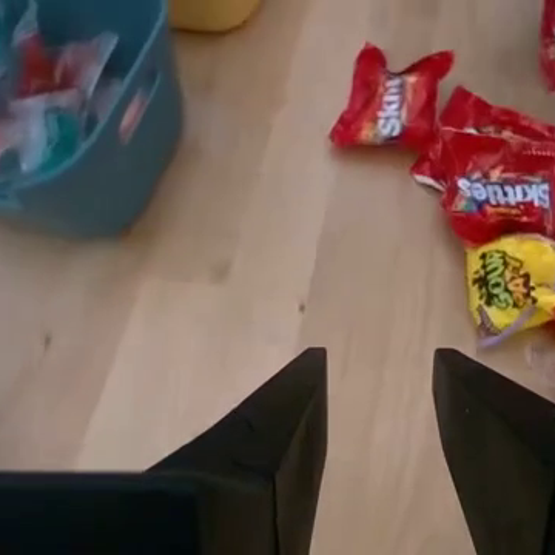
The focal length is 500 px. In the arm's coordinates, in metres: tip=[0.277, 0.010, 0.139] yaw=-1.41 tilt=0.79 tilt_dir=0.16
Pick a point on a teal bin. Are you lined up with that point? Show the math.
Teal bin: pixel (85, 199)
Spot straight below the gripper: (369, 450)
Gap right in the picture ≈ -0.139 m
Gap up in the picture ≈ 0.113 m
Picture right, in the arm's axes = (cos(yaw), sin(yaw)) = (cos(-1.41), sin(-1.41)) = (0.160, -0.987)
Picture up, in the arm's axes = (-sin(yaw), cos(yaw)) = (0.987, 0.160)
Move = gap right × picture right + gap up × picture up = -0.139 × (0.160, -0.987) + 0.113 × (0.987, 0.160) = (0.089, 0.155) m
Goal = tip + move = (0.277, 0.010) + (0.089, 0.155) = (0.366, 0.165) m
Distance to move = √(0.089² + 0.155²) = 0.179 m
Lined up (within 0.02 m)? 0.179 ≥ 0.02, so no
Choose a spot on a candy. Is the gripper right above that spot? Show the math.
Candy: pixel (390, 113)
Spot straight below the gripper: (369, 450)
Gap right in the picture ≈ 0.017 m
Gap up in the picture ≈ 0.193 m
Picture right, in the arm's axes = (cos(yaw), sin(yaw)) = (cos(-1.41), sin(-1.41)) = (0.160, -0.987)
Picture up, in the arm's axes = (-sin(yaw), cos(yaw)) = (0.987, 0.160)
Move = gap right × picture right + gap up × picture up = 0.017 × (0.160, -0.987) + 0.193 × (0.987, 0.160) = (0.193, 0.014) m
Goal = tip + move = (0.277, 0.010) + (0.193, 0.014) = (0.470, 0.024) m
Distance to move = √(0.193² + 0.014²) = 0.194 m
Lined up (within 0.02 m)? 0.194 ≥ 0.02, so no
